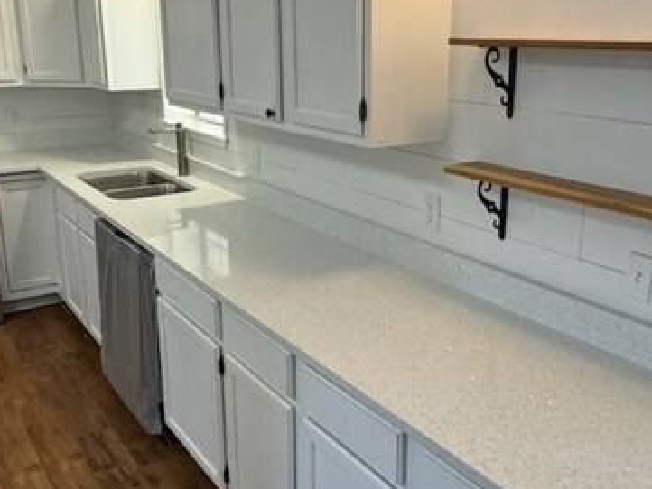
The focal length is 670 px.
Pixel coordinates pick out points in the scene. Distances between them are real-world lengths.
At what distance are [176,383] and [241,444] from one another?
52 centimetres

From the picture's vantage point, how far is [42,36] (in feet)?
13.0

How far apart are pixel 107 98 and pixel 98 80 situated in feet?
3.07

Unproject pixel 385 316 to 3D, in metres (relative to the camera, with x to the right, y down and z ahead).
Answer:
(0.17, 0.20, 1.84)

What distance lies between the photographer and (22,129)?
444cm

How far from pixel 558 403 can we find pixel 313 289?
0.86 m

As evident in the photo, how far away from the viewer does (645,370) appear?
1.50 meters

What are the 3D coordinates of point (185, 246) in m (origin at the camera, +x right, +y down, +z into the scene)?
(-0.50, 0.00, 2.46)

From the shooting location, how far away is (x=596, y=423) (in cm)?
132

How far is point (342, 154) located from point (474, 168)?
2.62ft

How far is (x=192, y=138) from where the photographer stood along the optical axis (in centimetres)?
361

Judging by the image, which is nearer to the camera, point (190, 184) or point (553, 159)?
point (553, 159)

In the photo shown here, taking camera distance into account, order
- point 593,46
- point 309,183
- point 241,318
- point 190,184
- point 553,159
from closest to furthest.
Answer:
1. point 593,46
2. point 553,159
3. point 241,318
4. point 309,183
5. point 190,184

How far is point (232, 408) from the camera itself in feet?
7.02

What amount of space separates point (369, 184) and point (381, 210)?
0.35 feet

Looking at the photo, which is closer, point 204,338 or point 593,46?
point 593,46

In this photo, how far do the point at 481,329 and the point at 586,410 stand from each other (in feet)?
1.39

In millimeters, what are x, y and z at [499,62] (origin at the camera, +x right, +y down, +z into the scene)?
(469, -493, 1754)

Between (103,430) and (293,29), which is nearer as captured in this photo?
(293,29)

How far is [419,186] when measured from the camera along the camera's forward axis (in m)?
2.12

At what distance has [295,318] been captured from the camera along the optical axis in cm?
183

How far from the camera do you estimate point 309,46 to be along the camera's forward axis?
2.02 m

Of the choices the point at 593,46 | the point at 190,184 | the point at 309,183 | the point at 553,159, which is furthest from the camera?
the point at 190,184
